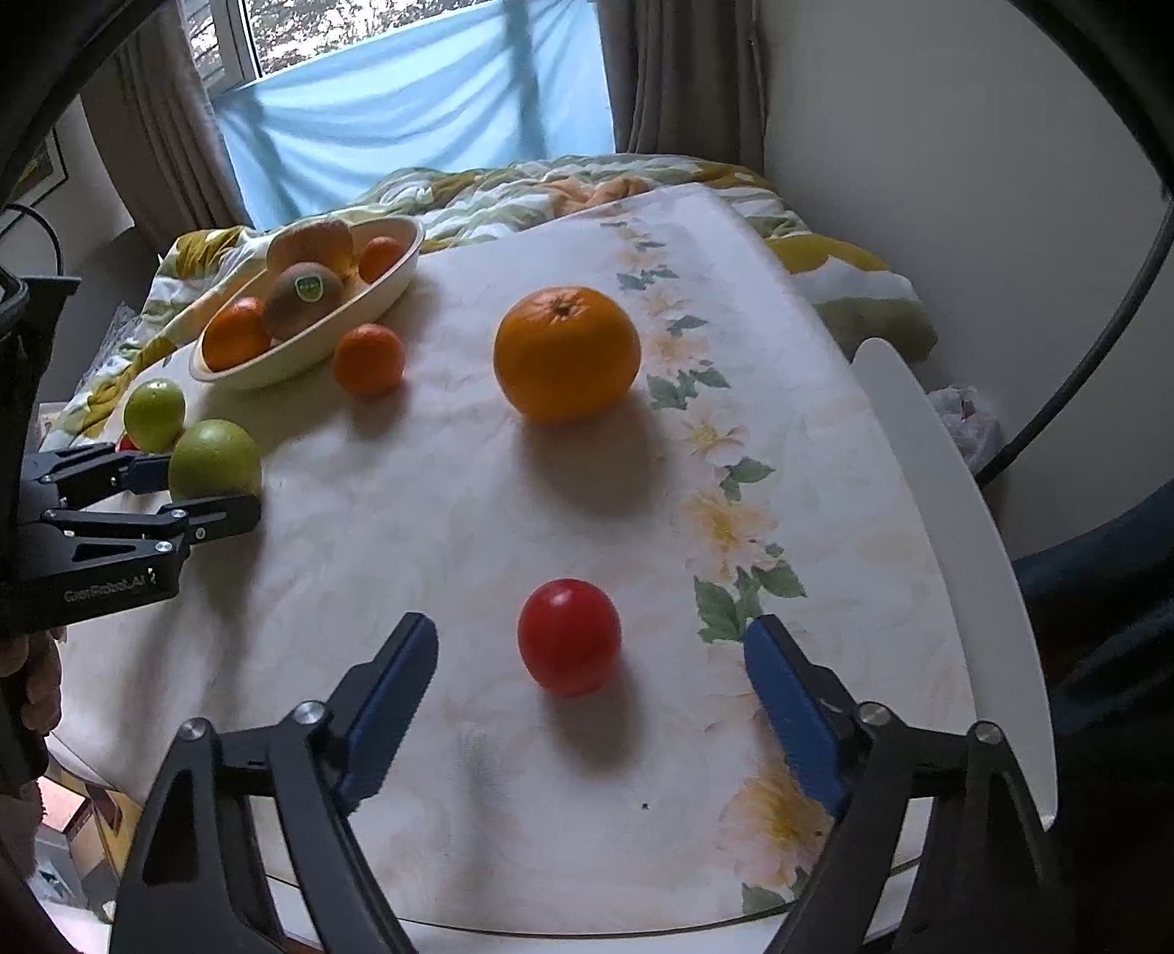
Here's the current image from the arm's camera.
Q: Set the gripper width for the red tomato seen at (569,624): how wide is it? Tell me briefly.
A: Best guess: 1.1 in.
Q: Which would the camera see as farther away: the white bowl or the red tomato seen at (569,624)? Answer in a sentence.
A: That's the white bowl.
Q: For the log: distance between the kiwi seen at (307,289) and the white bowl seen at (287,359)? Answer in a sentence.
A: I get 2.2 in.
